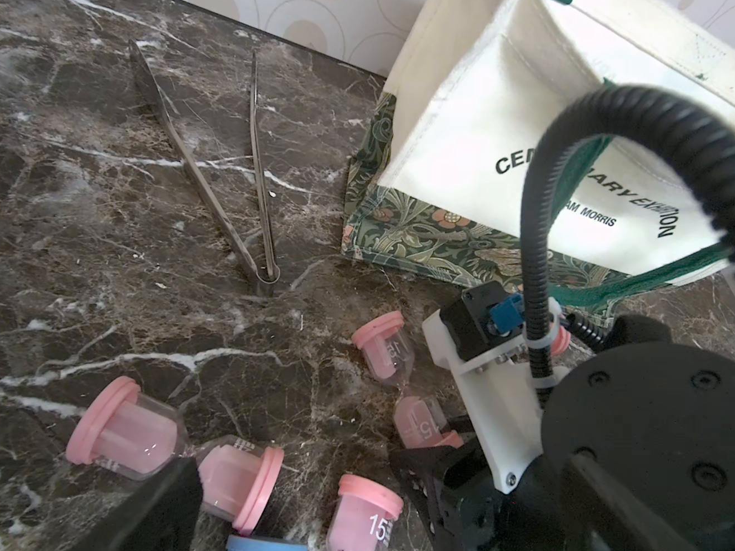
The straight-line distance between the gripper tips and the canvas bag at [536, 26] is 195 millimeters.
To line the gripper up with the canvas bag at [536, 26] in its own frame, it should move 76 millimeters to the right and 104 millimeters up.
